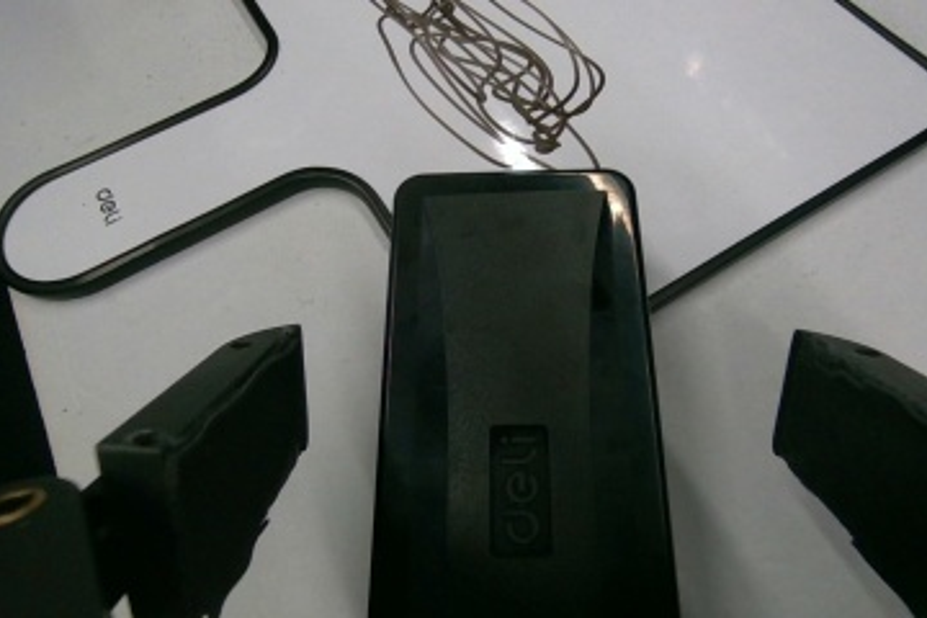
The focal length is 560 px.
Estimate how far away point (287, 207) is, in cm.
15.5
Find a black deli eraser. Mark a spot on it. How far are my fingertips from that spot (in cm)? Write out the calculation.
Where the fingertips would meet: at (527, 341), depth ≈ 11.2 cm
Black deli eraser: at (518, 387), depth ≈ 9.8 cm
Forward = object depth - fingertip depth = 9.8 - 11.2 = -1.4 cm
Right of the fingertips ≈ -0.3 cm
Down from the fingertips ≈ 0.7 cm
Straight-line distance = √(forward² + right² + down²) = √((-1.4)² + (-0.3)² + 0.7²) = 1.6 cm
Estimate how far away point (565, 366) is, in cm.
9.9
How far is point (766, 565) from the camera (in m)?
0.113
